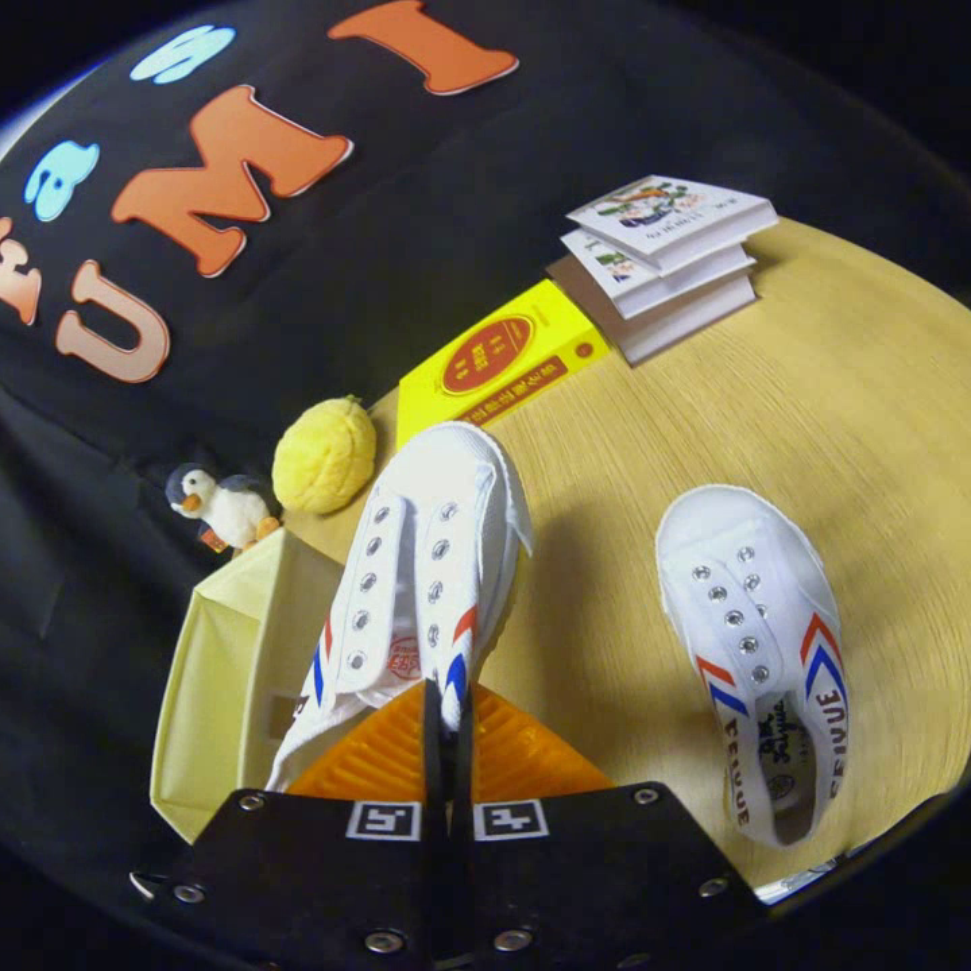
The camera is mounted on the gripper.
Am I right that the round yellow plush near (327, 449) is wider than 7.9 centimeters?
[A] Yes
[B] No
[A]
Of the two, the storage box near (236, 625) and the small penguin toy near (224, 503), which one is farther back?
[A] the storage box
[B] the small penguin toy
[B]
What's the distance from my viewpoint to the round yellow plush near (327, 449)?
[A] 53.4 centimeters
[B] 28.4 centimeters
[A]
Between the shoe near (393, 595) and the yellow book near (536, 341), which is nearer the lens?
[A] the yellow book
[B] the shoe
[B]
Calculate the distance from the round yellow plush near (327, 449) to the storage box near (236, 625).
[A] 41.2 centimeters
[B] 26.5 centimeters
[B]
